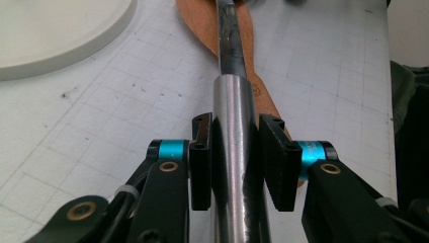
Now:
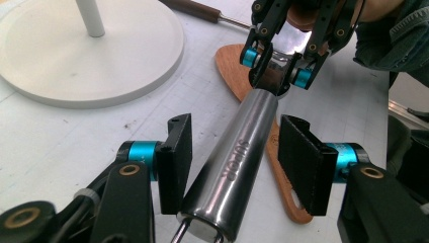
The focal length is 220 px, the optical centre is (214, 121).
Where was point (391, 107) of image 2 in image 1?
hidden
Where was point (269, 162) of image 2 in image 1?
hidden
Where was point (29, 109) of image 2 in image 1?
out of view
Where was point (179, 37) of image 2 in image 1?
out of view
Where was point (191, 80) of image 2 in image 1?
[147, 34]
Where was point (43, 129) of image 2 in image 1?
out of view
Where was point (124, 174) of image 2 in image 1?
on the gripper
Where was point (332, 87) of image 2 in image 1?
[321, 28]
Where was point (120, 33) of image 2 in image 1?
out of view
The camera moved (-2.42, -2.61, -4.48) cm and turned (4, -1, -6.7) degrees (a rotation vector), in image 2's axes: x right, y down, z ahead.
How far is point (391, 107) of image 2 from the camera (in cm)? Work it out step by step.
In image 1: hidden, so can't triangulate
Estimated depth: about 113.3 cm
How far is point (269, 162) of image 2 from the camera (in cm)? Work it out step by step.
In image 1: hidden, so can't triangulate
Estimated depth: about 21.9 cm
